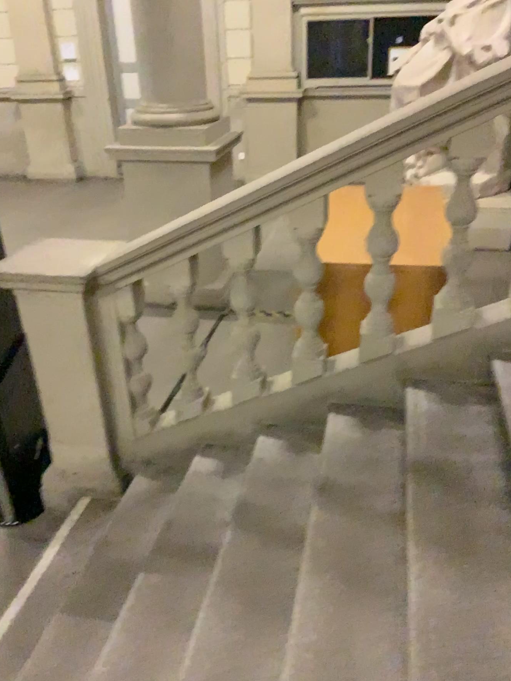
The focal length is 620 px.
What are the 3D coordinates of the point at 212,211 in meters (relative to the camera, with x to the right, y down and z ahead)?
(-0.16, -0.48, 2.30)

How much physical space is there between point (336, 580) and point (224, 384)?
3.81 feet

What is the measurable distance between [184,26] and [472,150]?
3.19 meters

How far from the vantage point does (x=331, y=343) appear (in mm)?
2539

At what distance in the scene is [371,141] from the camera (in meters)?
2.04

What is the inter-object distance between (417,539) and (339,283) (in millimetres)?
1177

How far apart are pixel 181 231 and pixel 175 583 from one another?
1.27 meters

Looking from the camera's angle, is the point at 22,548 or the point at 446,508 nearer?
the point at 446,508

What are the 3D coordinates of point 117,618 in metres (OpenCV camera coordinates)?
(-0.46, 0.93, 2.08)

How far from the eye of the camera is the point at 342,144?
2.08m

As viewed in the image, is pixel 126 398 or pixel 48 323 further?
pixel 126 398

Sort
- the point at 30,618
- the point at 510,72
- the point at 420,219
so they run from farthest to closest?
the point at 420,219
the point at 30,618
the point at 510,72

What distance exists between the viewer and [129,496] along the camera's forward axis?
2726 mm

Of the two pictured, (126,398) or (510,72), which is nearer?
(510,72)

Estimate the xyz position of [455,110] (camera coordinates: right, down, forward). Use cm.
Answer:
(64, -74, 195)

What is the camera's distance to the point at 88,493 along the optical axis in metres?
2.98

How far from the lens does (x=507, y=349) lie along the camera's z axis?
7.65 feet

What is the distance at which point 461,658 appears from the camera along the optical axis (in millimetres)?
1366

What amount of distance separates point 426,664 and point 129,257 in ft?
5.68

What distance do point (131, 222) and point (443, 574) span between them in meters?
3.87

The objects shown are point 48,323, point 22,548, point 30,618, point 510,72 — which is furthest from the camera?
point 22,548

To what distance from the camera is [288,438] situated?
8.59 ft

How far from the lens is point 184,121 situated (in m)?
4.71
